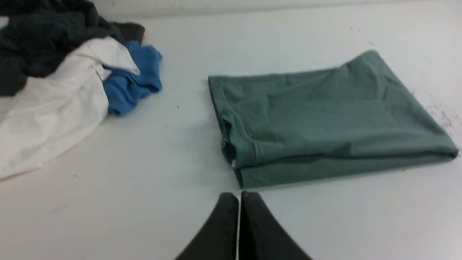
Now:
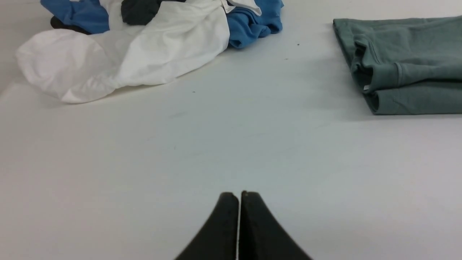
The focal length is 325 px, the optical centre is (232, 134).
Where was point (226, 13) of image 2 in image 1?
[102, 80]
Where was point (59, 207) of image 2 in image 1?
out of view
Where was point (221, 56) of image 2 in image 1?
[102, 125]
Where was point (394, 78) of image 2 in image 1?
[252, 159]
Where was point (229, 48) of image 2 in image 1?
[109, 115]
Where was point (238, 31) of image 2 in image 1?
[117, 98]
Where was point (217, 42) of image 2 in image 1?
[95, 113]
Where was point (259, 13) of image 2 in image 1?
[137, 73]
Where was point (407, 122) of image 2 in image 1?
[265, 194]
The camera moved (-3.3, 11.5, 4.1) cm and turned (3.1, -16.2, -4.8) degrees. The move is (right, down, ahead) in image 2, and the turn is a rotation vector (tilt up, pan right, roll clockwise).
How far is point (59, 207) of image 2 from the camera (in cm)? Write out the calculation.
Same point in image 1: out of view, so can't triangulate
Depth ~ 28.3 cm
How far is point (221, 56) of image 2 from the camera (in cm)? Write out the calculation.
Same point in image 1: (102, 125)
Lens distortion: small
With the camera's turn undone = (102, 125) rotated by (-3.1, 16.2, 4.8) degrees = (200, 136)
Parallax in y = 136 - 56 = 80 px
Pixels from centre = 136 - 134 = 2 px
Depth = (focal length * move down - pixels from centre * move ahead) / parallax = (325 * 11.5 - 2 * 4.1) / 80 = (3737.5 - 8.2) / 80 = 3729.3 / 80 = 46.6 cm
